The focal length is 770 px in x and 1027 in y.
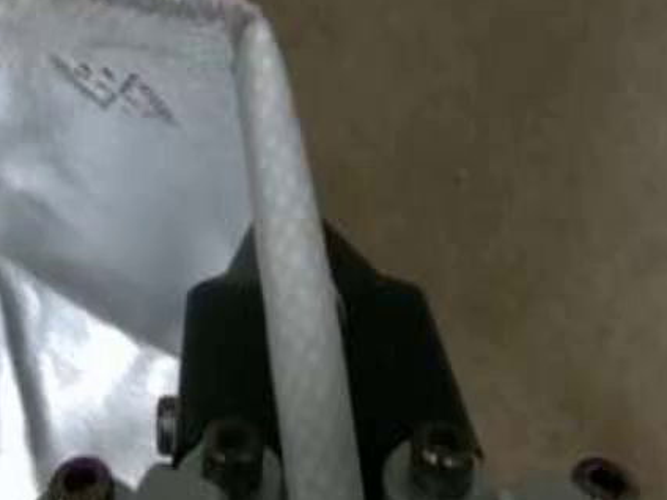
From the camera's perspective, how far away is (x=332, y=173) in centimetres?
50.7

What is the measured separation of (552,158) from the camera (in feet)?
1.709

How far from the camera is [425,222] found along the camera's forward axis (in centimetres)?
48.6

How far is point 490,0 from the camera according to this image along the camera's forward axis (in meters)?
0.610

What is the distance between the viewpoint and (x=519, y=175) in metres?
0.511

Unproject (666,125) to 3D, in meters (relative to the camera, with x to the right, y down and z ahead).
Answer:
(0.220, -0.063, 0.545)

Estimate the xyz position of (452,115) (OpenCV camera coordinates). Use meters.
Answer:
(0.079, -0.069, 0.539)

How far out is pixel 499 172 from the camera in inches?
20.14

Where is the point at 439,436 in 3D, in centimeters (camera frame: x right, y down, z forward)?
(1.3, 1.8, 9.8)

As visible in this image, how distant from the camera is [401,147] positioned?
0.520 meters

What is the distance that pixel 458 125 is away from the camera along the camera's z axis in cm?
53.3

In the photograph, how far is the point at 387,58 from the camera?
0.568 m
